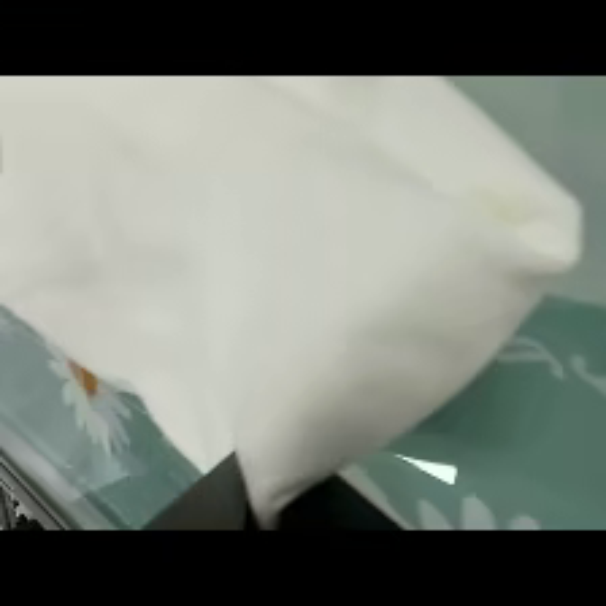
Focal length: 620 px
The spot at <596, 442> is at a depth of 6.8 inches.
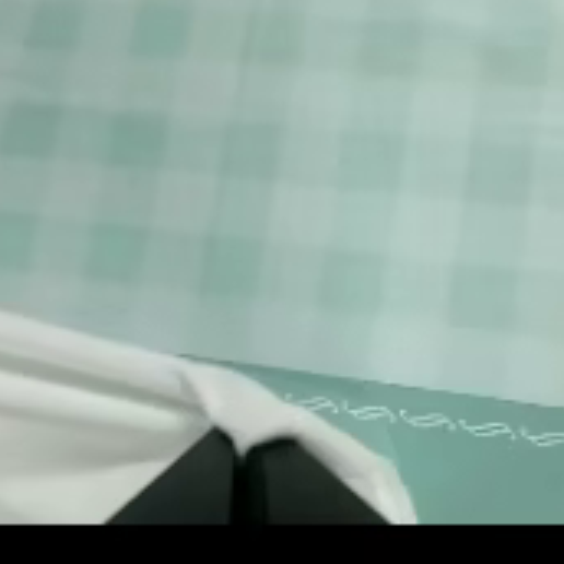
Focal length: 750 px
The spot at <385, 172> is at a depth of 19.6 inches.
